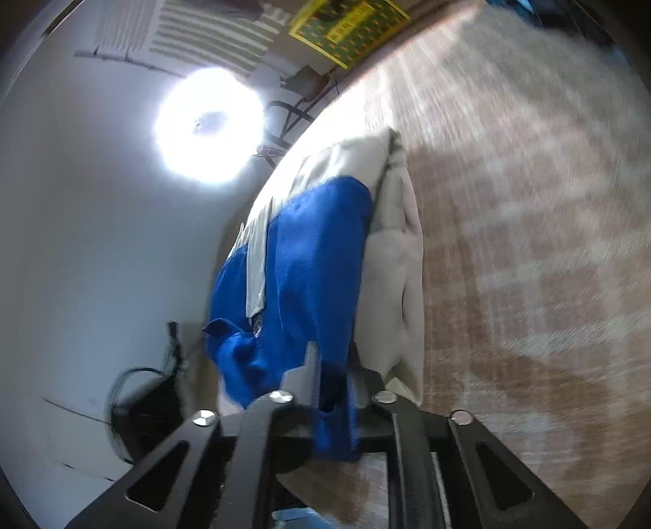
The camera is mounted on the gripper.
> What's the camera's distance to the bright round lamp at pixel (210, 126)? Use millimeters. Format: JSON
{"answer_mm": 578}
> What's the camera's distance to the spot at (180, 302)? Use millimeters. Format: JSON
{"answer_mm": 2218}
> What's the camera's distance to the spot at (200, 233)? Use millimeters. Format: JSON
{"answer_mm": 2386}
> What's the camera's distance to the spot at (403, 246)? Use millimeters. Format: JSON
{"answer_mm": 157}
